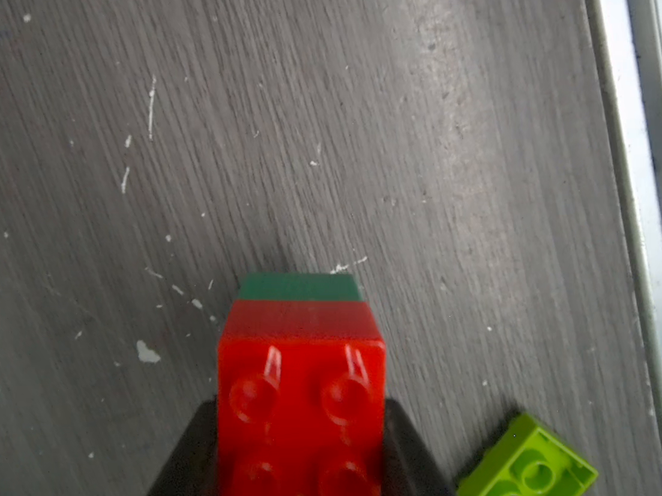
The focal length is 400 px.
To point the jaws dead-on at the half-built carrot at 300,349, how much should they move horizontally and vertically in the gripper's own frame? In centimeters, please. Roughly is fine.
right 0 centimetres, up 3 centimetres
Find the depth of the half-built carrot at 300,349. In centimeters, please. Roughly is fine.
around 7 centimetres
